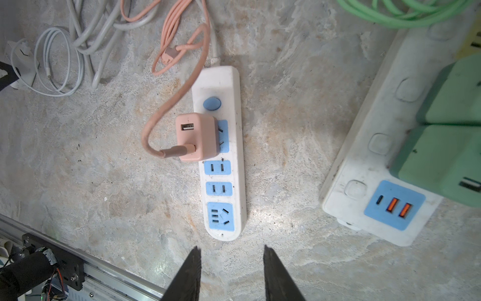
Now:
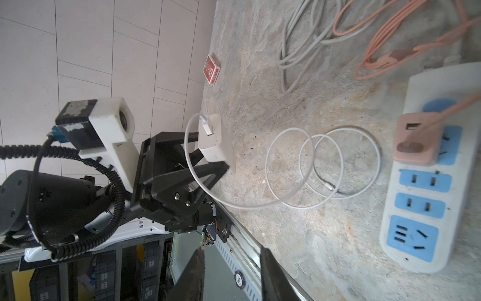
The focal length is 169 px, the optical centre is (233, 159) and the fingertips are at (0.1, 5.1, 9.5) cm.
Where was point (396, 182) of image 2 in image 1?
[203, 173]
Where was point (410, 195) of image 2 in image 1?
[213, 182]
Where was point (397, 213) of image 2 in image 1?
[209, 199]
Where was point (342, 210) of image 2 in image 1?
[182, 206]
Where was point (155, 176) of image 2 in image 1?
out of view
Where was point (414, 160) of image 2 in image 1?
[195, 158]
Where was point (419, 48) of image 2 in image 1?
[180, 48]
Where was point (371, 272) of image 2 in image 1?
[213, 250]
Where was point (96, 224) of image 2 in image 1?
out of view
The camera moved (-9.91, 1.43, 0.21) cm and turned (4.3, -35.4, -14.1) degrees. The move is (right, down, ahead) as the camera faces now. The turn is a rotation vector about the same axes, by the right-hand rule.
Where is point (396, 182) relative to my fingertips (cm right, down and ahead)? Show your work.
In image 1: (203, 173)
Lens distortion: small
With the camera's turn undone = (203, 173) rotated by (-4.3, 35.4, 14.1) degrees = (307, 193)
Disparity in x = 307 - 396 = -89 px
Pixels from centre = 307 - 233 = 74 px
Depth = (focal length * move right - pixels from centre * move ahead) / disparity = (169 * (-9.91) - 74 * 0.21) / (-89) = (-1674.79 - 15.54) / (-89) = -1690.33 / (-89) = 19.0 cm
Right of the camera: about 18.4 cm
Down from the camera: about 2.4 cm
Offset = (right, down, depth) - fingertips = (18.4, 2.4, 19.0) - (0.1, 5.1, 9.5) = (18.3, -2.7, 9.5) cm
Between the fingers? no
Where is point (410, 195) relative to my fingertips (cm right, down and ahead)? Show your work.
In image 1: (213, 182)
Lens distortion: small
With the camera's turn undone = (213, 182) rotated by (-4.3, 35.4, 14.1) degrees = (317, 207)
Disparity in x = 317 - 410 = -93 px
Pixels from centre = 317 - 233 = 84 px
Depth = (focal length * move right - pixels from centre * move ahead) / disparity = (169 * (-9.91) - 84 * 0.21) / (-93) = (-1674.79 - 17.64) / (-93) = -1692.43 / (-93) = 18.2 cm
Right of the camera: about 19.2 cm
Down from the camera: about 3.6 cm
Offset = (right, down, depth) - fingertips = (19.2, 3.6, 18.2) - (0.1, 5.1, 9.5) = (19.1, -1.5, 8.7) cm
Between the fingers? no
